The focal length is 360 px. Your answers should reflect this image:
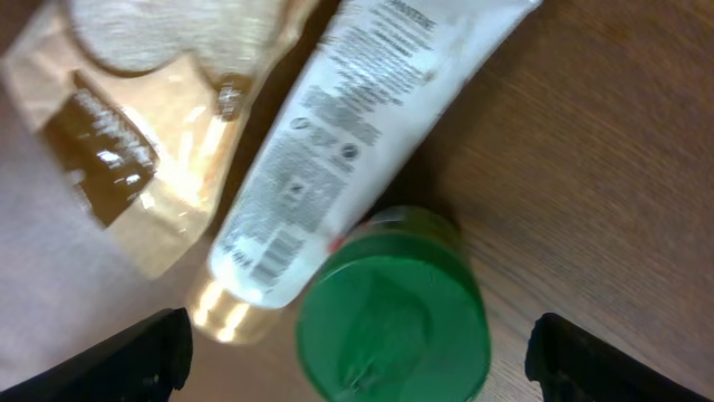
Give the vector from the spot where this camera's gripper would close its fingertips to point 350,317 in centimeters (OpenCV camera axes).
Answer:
(-0.1, 0.4, 2.4)

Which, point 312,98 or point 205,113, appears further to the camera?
point 205,113

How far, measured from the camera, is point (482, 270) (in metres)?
0.19

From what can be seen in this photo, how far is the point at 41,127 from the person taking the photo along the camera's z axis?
21.8 centimetres

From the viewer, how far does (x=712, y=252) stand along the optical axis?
17.1 cm

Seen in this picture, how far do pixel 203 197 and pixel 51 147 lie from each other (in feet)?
0.35

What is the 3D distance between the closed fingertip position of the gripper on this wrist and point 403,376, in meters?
0.04

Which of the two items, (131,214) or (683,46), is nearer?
(683,46)

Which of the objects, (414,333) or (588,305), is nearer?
(414,333)

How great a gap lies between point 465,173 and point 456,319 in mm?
94

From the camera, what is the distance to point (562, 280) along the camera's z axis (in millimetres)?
186

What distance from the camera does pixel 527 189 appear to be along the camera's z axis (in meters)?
0.18

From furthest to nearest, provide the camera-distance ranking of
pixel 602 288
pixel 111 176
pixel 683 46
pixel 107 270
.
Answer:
pixel 107 270 → pixel 111 176 → pixel 602 288 → pixel 683 46

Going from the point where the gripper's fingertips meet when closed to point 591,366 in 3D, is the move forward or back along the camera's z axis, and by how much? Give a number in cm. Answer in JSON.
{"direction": "back", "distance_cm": 2.5}

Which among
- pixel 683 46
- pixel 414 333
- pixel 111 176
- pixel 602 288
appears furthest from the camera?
pixel 111 176

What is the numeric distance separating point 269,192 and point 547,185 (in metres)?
0.14

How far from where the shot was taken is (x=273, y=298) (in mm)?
175

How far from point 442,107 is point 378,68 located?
1.31 inches

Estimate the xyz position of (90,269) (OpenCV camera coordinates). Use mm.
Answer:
(-182, 49, 248)

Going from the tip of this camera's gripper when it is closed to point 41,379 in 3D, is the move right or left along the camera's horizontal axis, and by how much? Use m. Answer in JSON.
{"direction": "left", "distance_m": 0.052}

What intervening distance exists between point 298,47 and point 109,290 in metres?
0.21

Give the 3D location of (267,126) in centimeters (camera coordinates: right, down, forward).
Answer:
(-4.7, -4.0, 19.8)

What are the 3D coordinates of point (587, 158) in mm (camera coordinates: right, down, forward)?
(113, -20, 174)

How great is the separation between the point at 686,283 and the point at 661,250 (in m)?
0.02

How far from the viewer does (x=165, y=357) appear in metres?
0.09

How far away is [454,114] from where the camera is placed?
0.18 meters

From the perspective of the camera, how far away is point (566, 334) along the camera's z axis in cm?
7.9
